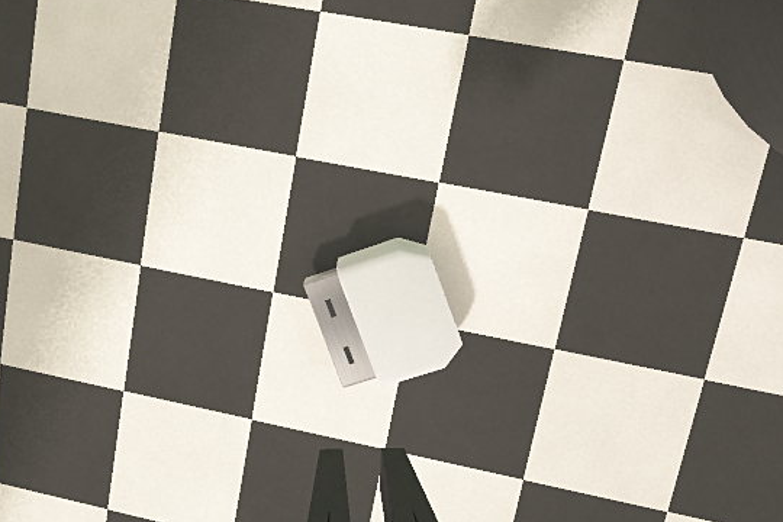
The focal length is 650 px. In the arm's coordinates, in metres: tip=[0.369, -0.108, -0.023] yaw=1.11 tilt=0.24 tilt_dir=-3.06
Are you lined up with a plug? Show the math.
Plug: pixel (384, 313)
Where the gripper would land: (366, 346)
Offset right in the image ~ 0.004 m
Offset up in the image ~ 0.008 m
Image right, in the arm's axes = (cos(yaw), sin(yaw)) = (cos(1.11), sin(1.11)) = (0.445, 0.896)
Image up, in the arm's axes = (-sin(yaw), cos(yaw)) = (-0.896, 0.445)
Move = offset right * image right + offset up * image up = 0.004 * (0.445, 0.896) + 0.008 * (-0.896, 0.445) = (-0.005, 0.007) m
Goal = tip + move = (0.369, -0.108) + (-0.005, 0.007) = (0.364, -0.101) m
Length of the move = sqrt((-0.005)**2 + 0.007**2) = 0.009 m
Lined up (within 0.02 m)? 0.009 < 0.02, so yes
